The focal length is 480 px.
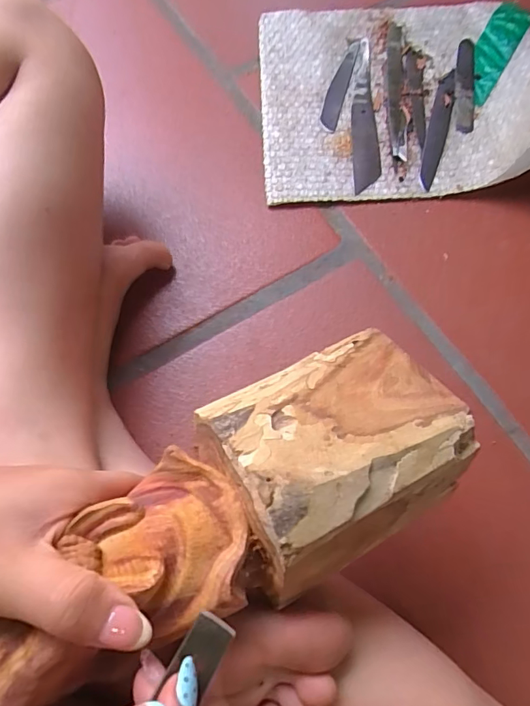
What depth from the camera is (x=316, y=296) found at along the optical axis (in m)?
0.442

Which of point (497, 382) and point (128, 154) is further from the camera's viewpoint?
point (128, 154)

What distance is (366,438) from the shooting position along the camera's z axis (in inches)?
8.22

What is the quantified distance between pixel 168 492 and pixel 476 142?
495 mm

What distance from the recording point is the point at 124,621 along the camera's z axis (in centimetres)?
16.5

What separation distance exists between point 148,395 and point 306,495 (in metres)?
0.250

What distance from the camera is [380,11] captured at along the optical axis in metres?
0.612

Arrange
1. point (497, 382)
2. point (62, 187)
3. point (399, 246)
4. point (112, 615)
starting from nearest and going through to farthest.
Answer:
point (112, 615) < point (62, 187) < point (497, 382) < point (399, 246)

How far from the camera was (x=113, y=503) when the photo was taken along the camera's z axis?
0.655 feet

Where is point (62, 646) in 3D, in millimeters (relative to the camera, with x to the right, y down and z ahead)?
(-70, 102, 166)

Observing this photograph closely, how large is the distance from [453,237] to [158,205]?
11.54 inches

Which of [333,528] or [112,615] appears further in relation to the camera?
[333,528]

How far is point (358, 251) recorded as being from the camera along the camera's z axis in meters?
0.459

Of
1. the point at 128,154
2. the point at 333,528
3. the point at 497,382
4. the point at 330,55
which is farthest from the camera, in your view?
the point at 330,55

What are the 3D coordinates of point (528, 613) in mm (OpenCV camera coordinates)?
(192, 190, 349)

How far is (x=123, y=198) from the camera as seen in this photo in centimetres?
48.8

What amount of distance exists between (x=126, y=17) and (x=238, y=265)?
0.424m

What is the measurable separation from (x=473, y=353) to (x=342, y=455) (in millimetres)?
271

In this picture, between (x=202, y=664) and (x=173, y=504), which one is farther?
(x=173, y=504)

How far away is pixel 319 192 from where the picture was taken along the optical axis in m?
0.483

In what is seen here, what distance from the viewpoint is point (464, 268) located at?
17.95 inches

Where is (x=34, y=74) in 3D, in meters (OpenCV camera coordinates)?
(-0.158, -0.191, 0.329)

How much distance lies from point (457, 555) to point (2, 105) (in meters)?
0.458
